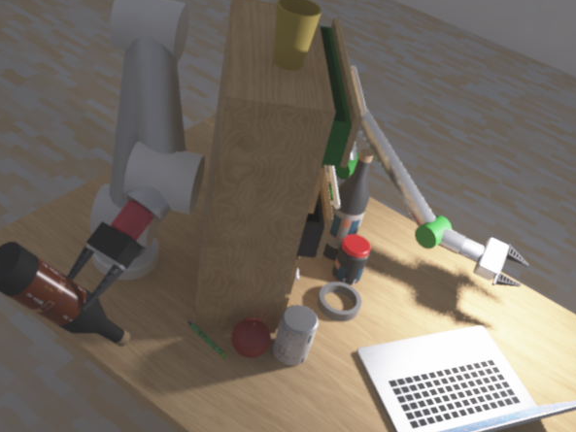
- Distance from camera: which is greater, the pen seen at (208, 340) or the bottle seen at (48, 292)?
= pen
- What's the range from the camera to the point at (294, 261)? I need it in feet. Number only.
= 4
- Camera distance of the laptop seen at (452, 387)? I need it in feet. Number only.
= 4
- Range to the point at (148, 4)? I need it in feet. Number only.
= 4
